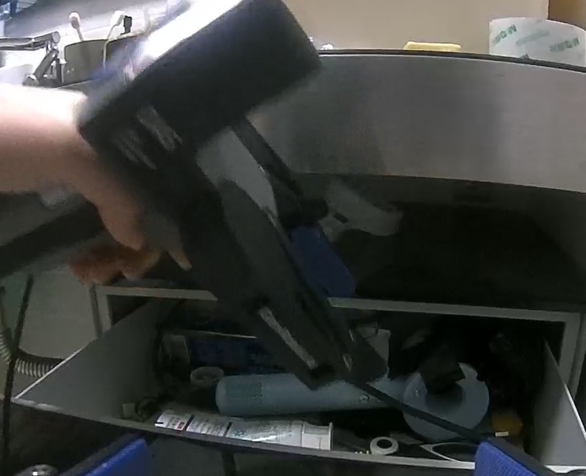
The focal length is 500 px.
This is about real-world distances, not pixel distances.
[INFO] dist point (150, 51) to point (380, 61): 15 cm
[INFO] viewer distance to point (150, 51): 14 cm
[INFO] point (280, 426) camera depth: 41 cm
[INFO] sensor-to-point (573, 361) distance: 35 cm
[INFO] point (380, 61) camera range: 26 cm
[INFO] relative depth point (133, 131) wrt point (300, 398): -29 cm
